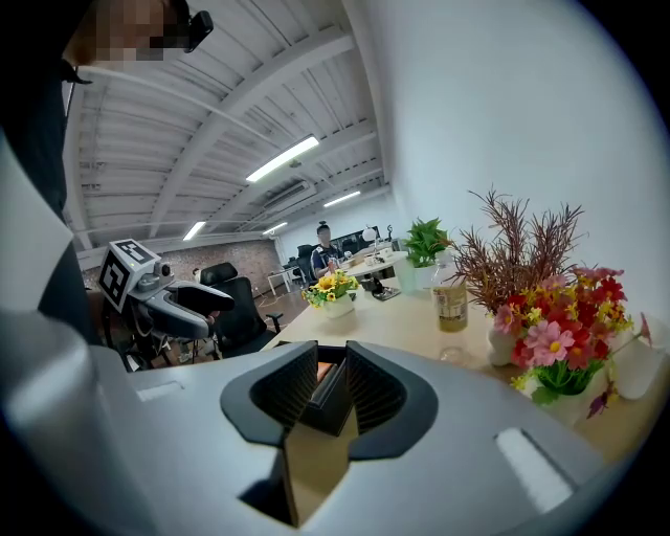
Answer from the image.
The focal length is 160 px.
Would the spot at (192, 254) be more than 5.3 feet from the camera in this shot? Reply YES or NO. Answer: YES
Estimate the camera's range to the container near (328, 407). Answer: 0.6 feet
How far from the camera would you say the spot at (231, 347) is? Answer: 3.8 feet
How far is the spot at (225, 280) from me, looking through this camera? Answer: 4.2 feet
